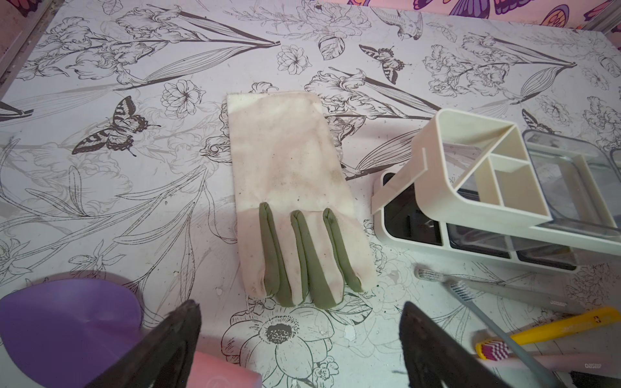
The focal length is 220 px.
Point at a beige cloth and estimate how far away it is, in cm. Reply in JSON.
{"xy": [289, 167], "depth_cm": 25.2}
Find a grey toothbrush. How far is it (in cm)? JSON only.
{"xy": [484, 315], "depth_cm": 22.3}
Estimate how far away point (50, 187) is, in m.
0.224
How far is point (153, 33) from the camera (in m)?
0.333
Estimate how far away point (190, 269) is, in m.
0.209
